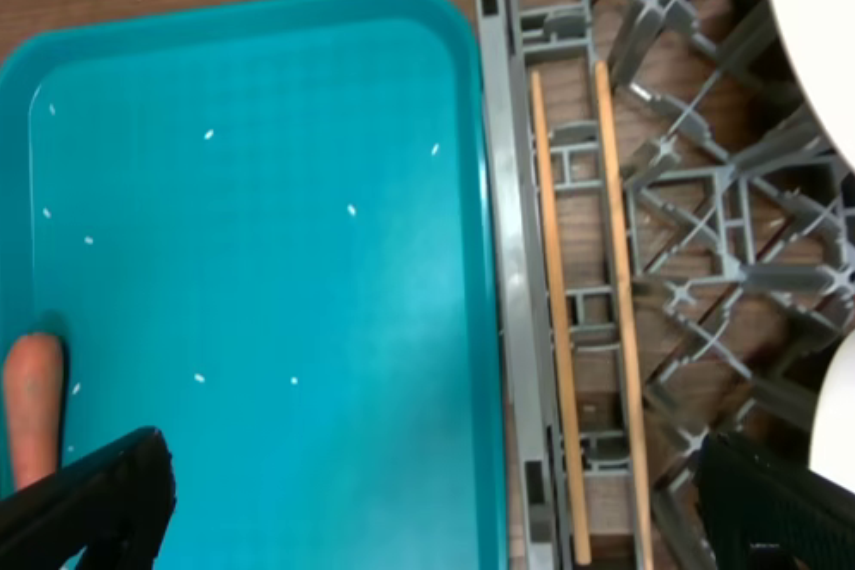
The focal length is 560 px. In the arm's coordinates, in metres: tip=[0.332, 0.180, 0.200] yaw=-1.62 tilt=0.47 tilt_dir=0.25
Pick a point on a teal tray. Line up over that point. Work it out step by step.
Teal tray: at (243, 245)
Where the gripper would land: (493, 332)
Gap right in the picture ≈ -0.144 m
Gap up in the picture ≈ 0.045 m
Picture right, in the arm's axes = (cos(yaw), sin(yaw)) = (cos(-1.62), sin(-1.62)) = (-0.049, -0.999)
Picture up, in the arm's axes = (-sin(yaw), cos(yaw)) = (0.999, -0.049)
Move = gap right × picture right + gap up × picture up = -0.144 × (-0.049, -0.999) + 0.045 × (0.999, -0.049) = (0.052, 0.142) m
Goal = tip + move = (0.332, 0.180) + (0.052, 0.142) = (0.384, 0.322) m
Distance to move = √(0.052² + 0.142²) = 0.151 m
Lined up before moving (within 0.02 m)? 0.151 ≥ 0.02, so no
